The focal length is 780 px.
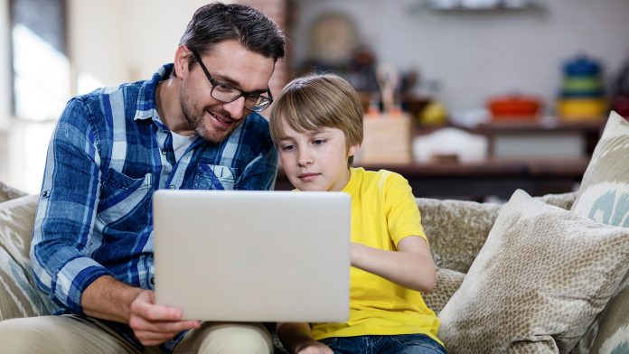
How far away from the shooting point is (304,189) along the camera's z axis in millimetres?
1628

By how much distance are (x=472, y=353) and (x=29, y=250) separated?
3.39 ft

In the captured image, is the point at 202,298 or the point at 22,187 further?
the point at 22,187

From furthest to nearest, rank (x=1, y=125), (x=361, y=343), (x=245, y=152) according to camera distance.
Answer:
(x=1, y=125) > (x=245, y=152) > (x=361, y=343)

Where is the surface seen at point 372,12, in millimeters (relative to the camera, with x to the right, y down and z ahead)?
(524, -1482, 7051)

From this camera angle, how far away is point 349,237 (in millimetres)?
1248

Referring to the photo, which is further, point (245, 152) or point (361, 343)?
point (245, 152)

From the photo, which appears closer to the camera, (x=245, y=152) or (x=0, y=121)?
(x=245, y=152)

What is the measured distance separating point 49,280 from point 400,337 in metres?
0.72

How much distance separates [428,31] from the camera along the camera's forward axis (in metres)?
7.01

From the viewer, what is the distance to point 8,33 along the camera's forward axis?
6418 mm

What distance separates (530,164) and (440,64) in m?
4.05

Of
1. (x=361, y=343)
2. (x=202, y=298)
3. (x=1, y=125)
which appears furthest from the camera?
(x=1, y=125)

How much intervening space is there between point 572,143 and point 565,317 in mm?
3318

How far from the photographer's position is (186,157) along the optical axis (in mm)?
1810

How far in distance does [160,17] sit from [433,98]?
2539 mm

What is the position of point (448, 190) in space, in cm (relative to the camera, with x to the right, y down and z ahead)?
(55, 5, 319)

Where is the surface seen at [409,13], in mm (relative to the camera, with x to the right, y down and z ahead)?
(854, -1461, 7027)

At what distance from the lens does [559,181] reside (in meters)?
3.05

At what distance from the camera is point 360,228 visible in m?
1.63

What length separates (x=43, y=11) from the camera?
261 inches

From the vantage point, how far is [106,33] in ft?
22.8

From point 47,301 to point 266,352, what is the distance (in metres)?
0.67
